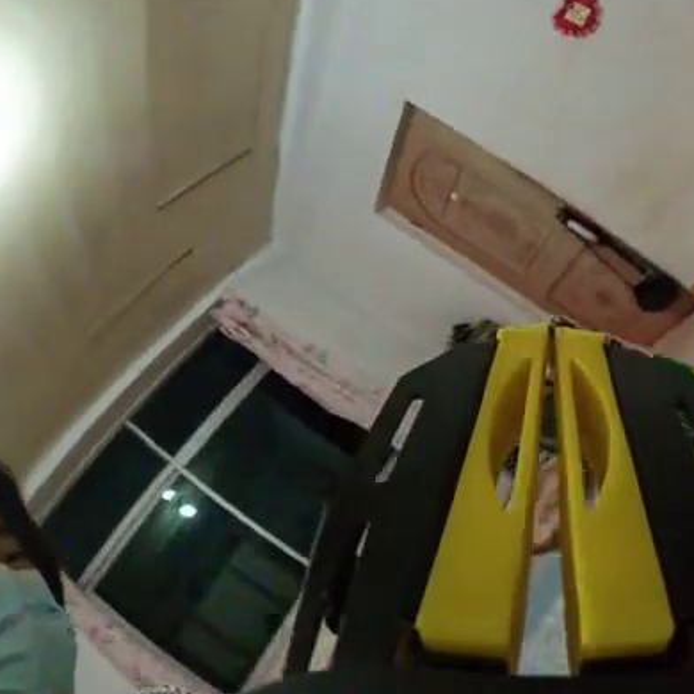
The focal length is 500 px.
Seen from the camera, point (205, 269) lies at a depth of 546 cm.
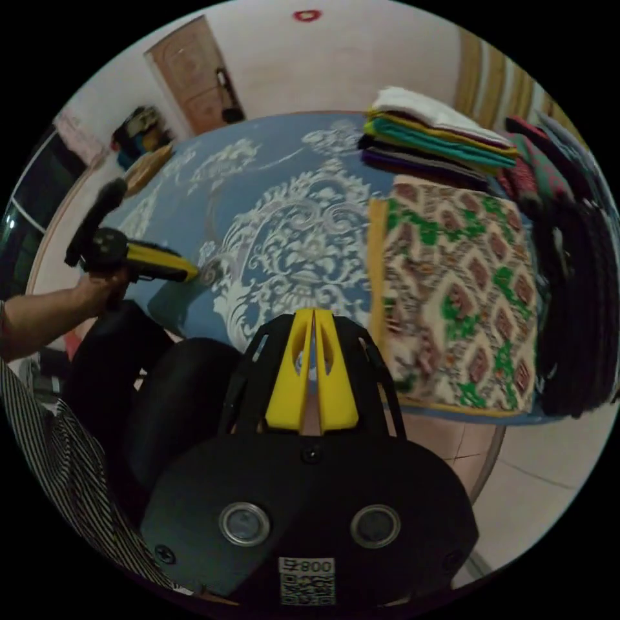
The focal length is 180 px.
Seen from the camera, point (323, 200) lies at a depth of 43 cm.
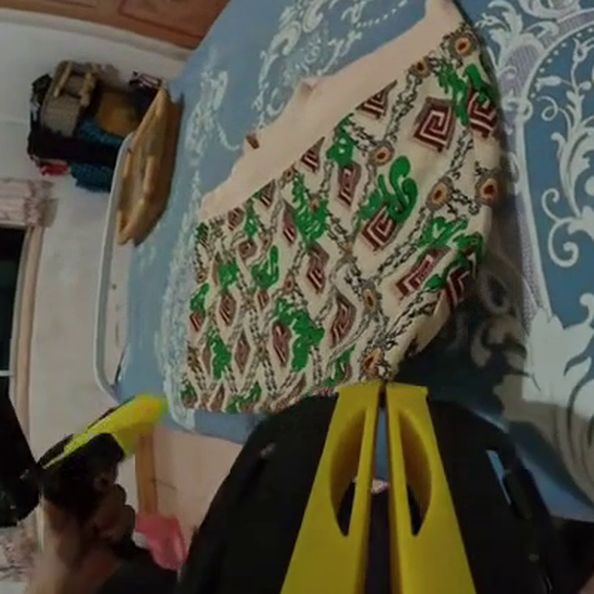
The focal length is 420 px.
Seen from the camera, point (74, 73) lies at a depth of 346 cm.
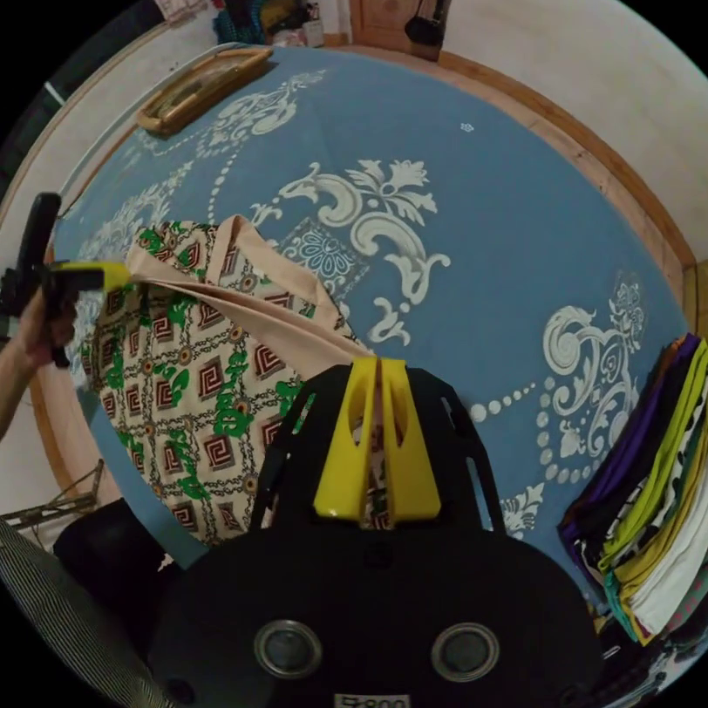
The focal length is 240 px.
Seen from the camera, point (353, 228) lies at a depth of 37 cm.
